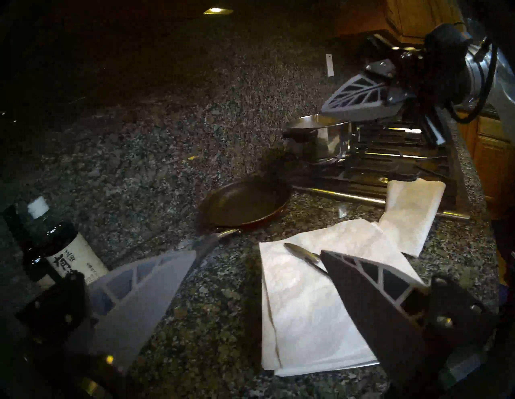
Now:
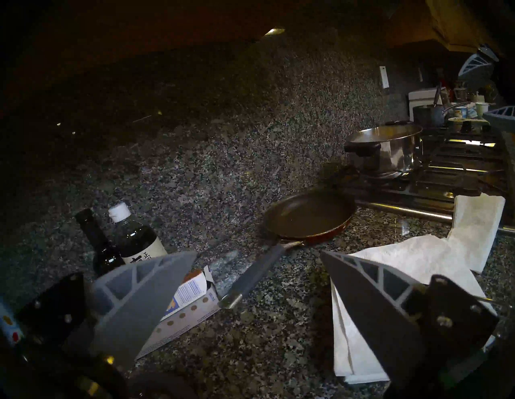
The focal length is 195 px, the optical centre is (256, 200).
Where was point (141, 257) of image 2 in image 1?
[63, 256]
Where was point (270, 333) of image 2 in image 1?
[203, 327]
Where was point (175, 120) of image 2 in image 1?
[98, 101]
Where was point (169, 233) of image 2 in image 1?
[96, 227]
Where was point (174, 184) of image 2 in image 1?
[97, 173]
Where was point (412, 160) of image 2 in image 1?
[348, 147]
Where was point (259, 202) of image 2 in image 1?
[198, 190]
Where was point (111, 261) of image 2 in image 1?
[37, 261]
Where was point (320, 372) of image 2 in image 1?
[252, 365]
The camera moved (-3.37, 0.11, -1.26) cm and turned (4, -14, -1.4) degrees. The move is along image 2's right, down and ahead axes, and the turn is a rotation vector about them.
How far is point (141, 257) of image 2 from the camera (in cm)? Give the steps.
Match in image 1: (63, 256)
Lens distortion: too large to triangulate
Depth by eye ≈ 29.6 cm
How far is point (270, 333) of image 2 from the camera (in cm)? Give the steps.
Match in image 1: (203, 327)
Lens distortion: too large to triangulate
Depth by eye ≈ 25.1 cm
